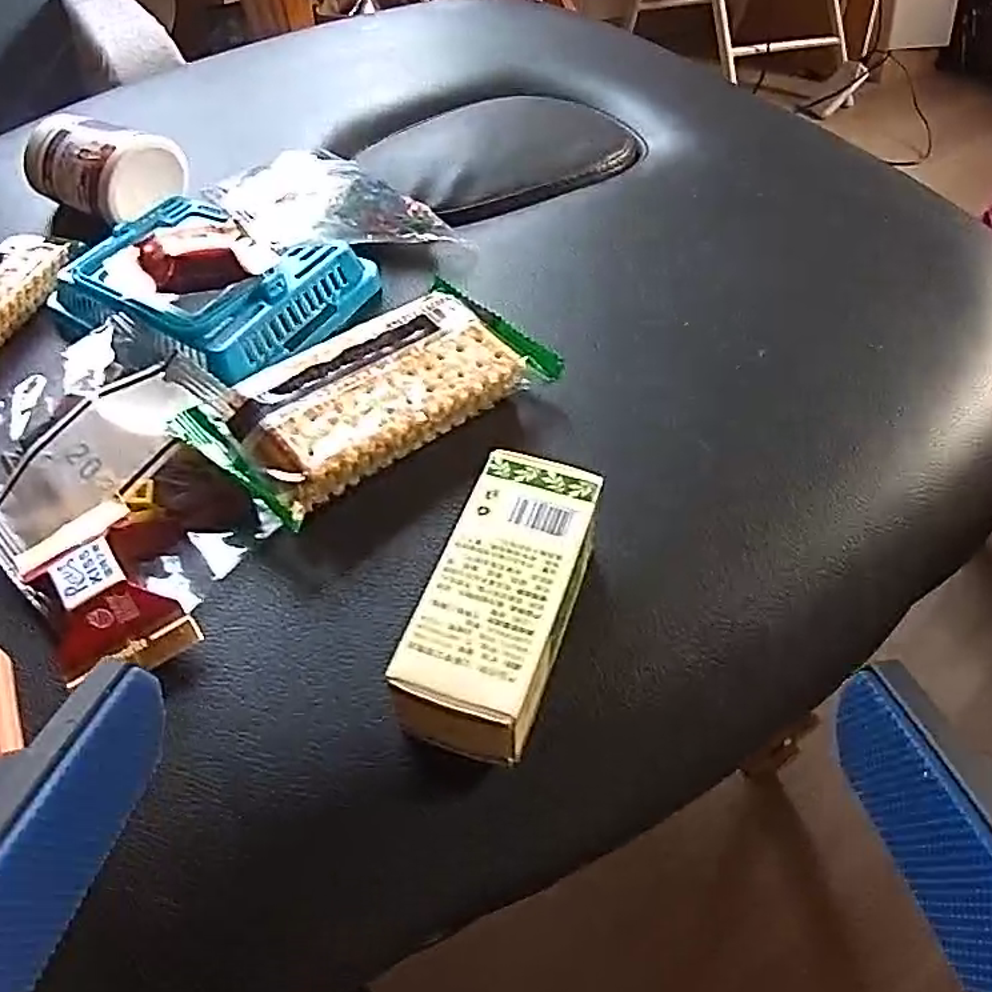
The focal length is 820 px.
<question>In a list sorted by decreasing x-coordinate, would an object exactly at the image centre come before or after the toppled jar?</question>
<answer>before</answer>
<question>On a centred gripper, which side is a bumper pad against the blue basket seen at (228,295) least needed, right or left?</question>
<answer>right</answer>
